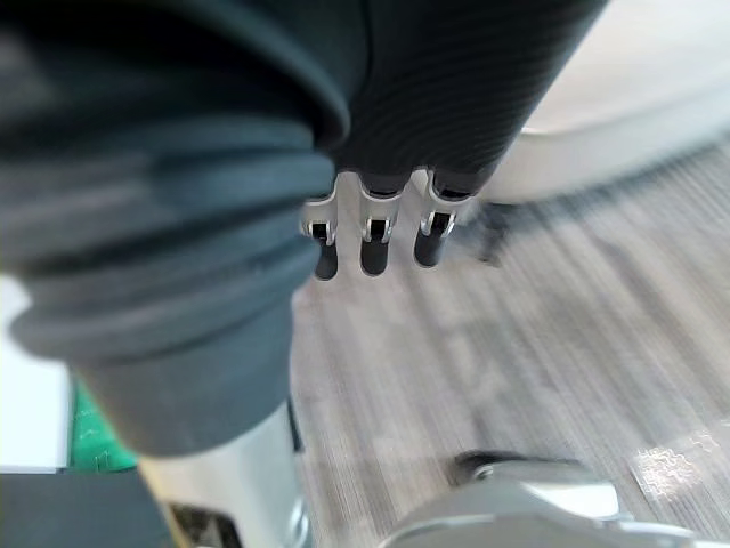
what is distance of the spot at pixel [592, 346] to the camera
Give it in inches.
21.5

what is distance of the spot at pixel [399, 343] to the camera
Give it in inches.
24.8

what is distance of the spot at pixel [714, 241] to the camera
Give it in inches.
21.6

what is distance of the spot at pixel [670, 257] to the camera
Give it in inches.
22.1

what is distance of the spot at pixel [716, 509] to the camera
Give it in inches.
17.1

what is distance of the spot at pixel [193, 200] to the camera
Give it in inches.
2.0

